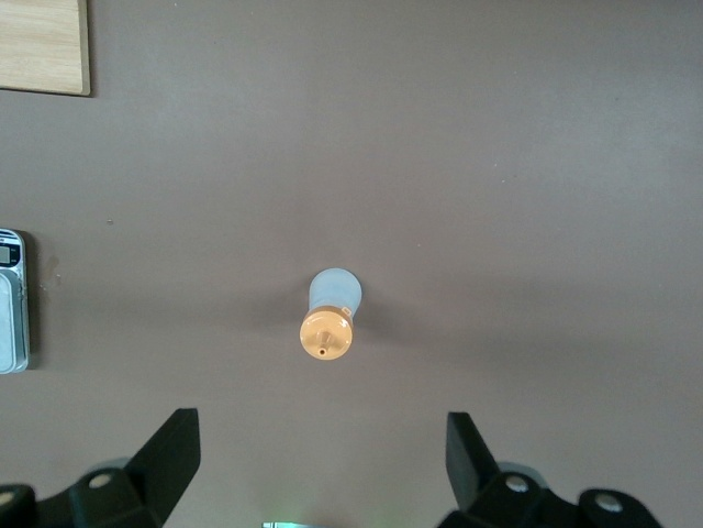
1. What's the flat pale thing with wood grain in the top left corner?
A wooden board, partly in view
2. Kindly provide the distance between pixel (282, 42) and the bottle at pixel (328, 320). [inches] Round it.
The distance is about 14 inches.
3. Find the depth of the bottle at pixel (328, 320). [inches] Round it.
17 inches from the camera.
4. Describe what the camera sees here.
A small light blue bottle with an orange-yellow top sits on a plain grey-brown surface, with a wooden board and a device with a small display cut off at the left and black gripper fingers at the bottom.
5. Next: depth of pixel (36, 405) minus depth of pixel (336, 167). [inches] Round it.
by 3 inches
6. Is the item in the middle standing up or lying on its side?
It looks to be standing upright.
